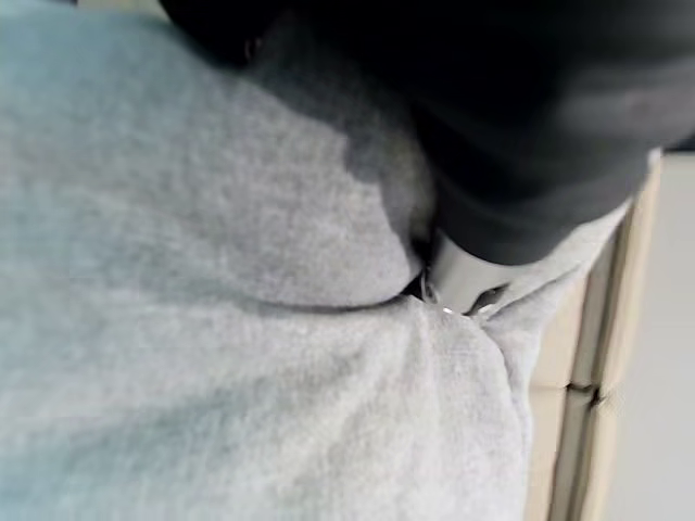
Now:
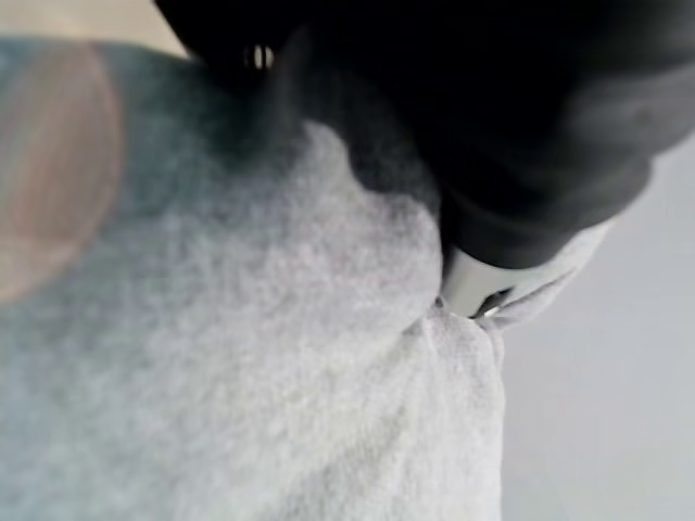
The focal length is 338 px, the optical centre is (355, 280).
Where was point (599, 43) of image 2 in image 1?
on the gripper
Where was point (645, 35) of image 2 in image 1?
on the gripper
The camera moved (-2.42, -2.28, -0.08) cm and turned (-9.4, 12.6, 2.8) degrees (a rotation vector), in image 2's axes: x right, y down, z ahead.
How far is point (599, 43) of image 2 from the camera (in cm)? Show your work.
Same point in image 1: it moves with the camera, so can't triangulate
Depth ~ 3.8 cm
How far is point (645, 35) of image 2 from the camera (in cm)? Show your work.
Same point in image 1: it moves with the camera, so can't triangulate
Depth ~ 3.6 cm
